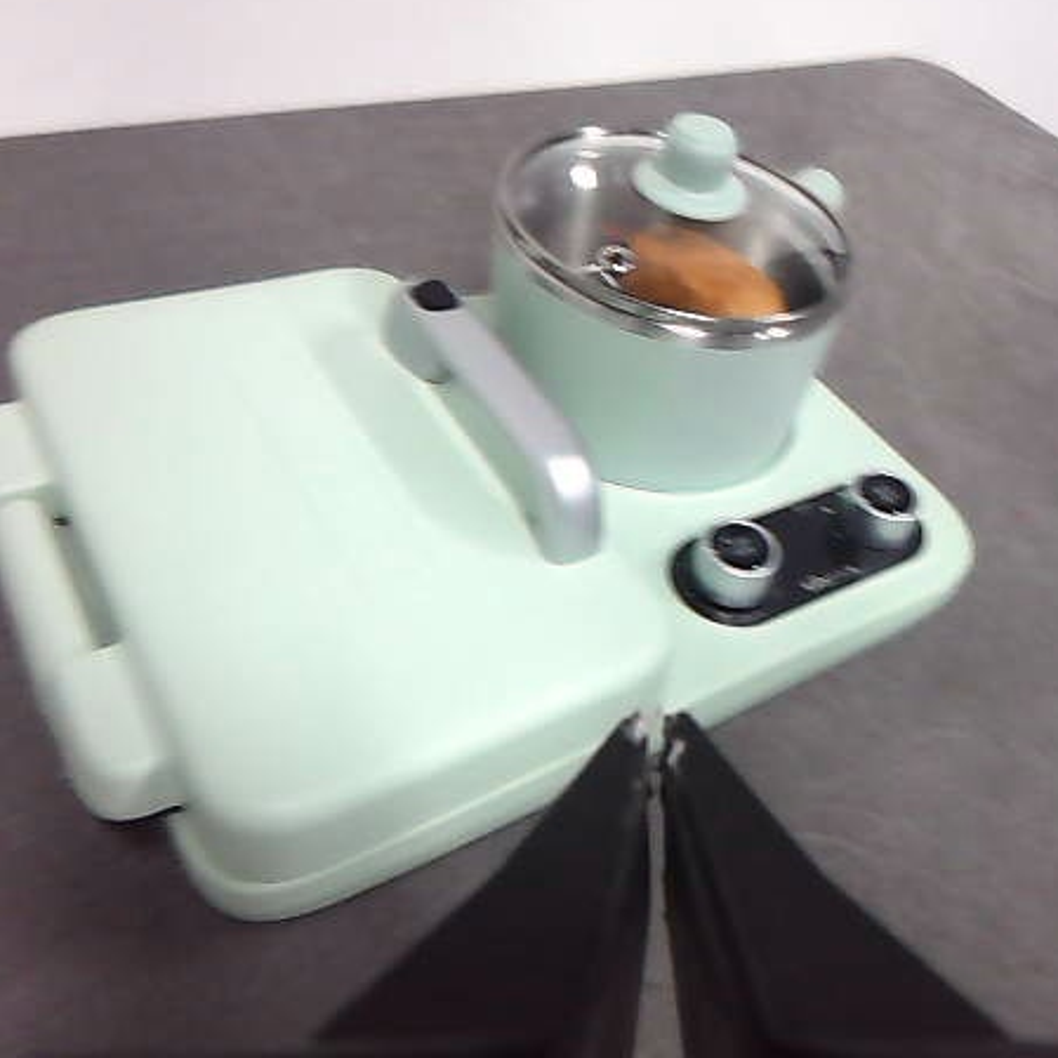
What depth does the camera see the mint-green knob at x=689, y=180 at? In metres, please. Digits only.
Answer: 0.443
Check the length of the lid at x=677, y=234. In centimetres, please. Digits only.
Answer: 15.6
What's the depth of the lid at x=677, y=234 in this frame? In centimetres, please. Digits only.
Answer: 46.8
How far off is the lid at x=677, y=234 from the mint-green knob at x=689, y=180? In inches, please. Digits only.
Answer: 1.2
